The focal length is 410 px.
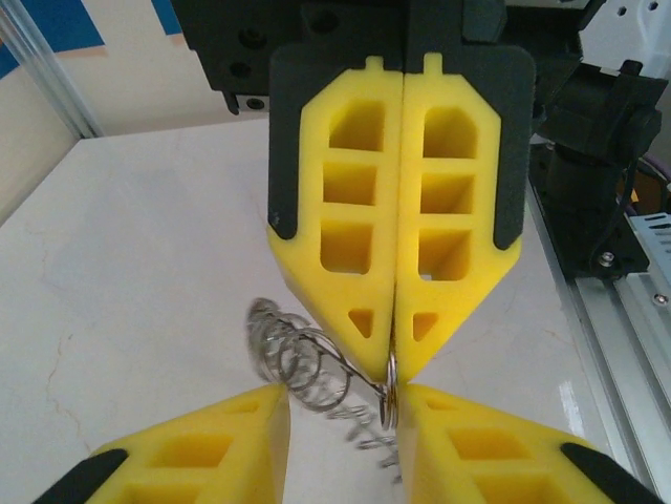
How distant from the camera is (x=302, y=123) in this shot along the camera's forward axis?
8.0 cm

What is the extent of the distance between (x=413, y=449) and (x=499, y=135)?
0.06 meters

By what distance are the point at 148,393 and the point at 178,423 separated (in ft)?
1.09

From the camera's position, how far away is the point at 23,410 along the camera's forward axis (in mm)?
369

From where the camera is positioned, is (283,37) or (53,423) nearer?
(283,37)

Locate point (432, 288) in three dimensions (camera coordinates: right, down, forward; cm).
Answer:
(1.9, 0.7, 8.2)

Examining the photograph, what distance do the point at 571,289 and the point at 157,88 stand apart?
2.303 ft

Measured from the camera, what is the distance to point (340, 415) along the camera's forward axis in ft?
1.05

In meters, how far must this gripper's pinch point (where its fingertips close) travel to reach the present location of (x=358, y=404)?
0.25

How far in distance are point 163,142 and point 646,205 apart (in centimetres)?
66.1

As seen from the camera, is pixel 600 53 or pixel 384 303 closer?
pixel 384 303

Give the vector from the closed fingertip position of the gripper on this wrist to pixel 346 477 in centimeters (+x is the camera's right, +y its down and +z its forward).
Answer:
(0.6, 12.4, 19.6)

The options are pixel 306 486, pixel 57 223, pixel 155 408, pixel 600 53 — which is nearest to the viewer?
pixel 306 486

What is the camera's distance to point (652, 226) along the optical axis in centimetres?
39.1

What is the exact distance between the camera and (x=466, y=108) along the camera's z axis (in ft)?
0.26

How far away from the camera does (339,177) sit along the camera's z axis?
3.27 inches

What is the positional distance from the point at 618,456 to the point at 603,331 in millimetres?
98

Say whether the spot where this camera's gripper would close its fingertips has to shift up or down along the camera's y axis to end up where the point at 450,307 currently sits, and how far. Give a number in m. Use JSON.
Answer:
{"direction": "up", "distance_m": 0.024}

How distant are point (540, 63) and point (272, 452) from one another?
0.382 ft

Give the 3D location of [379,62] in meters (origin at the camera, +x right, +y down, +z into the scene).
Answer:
(0.008, -0.037, 0.081)

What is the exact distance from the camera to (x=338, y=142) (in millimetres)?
87

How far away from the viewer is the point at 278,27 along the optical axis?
0.10 m

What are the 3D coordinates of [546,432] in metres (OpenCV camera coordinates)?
(0.035, 0.030, 0.067)

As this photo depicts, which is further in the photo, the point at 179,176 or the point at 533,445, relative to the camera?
the point at 179,176

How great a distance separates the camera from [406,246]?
8.1cm

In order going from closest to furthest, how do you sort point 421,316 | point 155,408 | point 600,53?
point 421,316 < point 600,53 < point 155,408

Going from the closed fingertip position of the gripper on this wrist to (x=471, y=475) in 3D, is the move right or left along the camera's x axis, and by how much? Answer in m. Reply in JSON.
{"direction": "right", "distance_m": 0.017}
